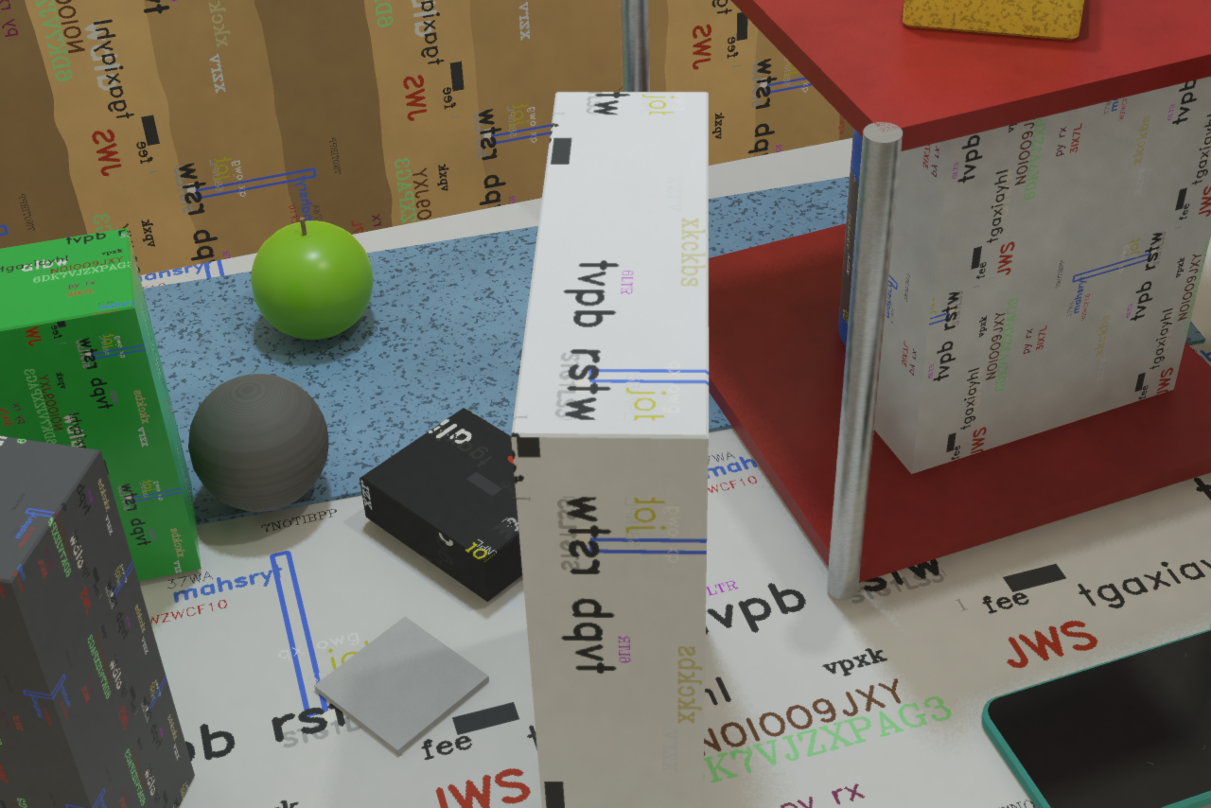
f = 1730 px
Of the tile seen at 401,684 and point 518,453, the shallower in depth is point 518,453.
The camera sees point 10,695 at a depth of 0.605 meters.
The box seen at 618,452 sits 0.481 meters from the camera.
The distance separating the box seen at 618,452 and the ball seen at 258,442 is roughly 0.364 meters.
Judging by eye, the ball seen at 258,442 is 0.806 meters from the camera.
The distance between the lens and point 214,501 is 0.857 meters.
The camera depth at point 1048,421 is 0.859 meters.
Point 394,462 has a depth from the camera of 0.834 meters.
